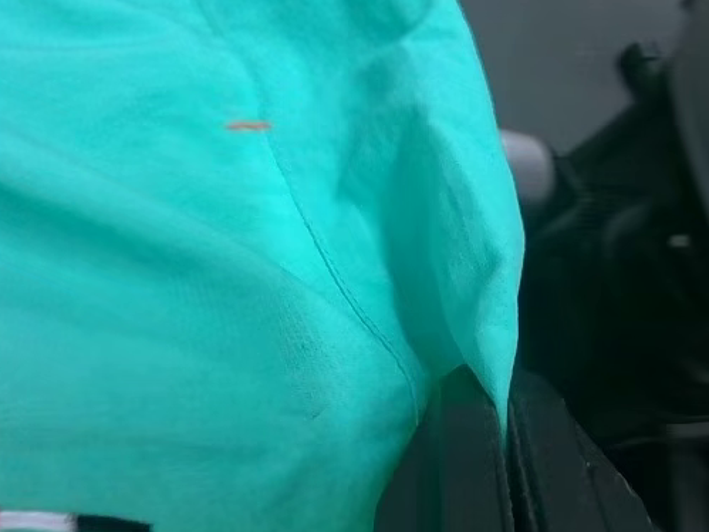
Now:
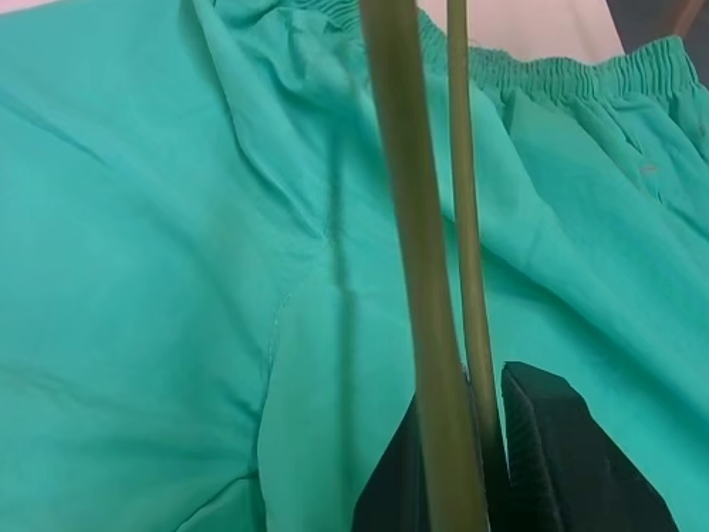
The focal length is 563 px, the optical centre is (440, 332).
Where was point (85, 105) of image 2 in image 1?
out of view
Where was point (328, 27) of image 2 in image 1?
out of view
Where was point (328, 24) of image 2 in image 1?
out of view
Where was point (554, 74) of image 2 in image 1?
out of view
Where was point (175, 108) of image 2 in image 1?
out of view
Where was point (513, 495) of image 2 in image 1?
on the gripper
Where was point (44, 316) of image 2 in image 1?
out of view
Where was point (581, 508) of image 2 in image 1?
on the gripper
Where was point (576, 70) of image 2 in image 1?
out of view
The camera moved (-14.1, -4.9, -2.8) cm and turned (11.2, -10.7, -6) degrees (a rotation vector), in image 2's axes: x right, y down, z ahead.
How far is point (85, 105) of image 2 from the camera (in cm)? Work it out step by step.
In image 1: out of view, so can't triangulate
Estimated depth ≈ 21.0 cm
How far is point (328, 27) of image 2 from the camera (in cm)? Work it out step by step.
In image 1: out of view, so can't triangulate
Estimated depth ≈ 25.5 cm
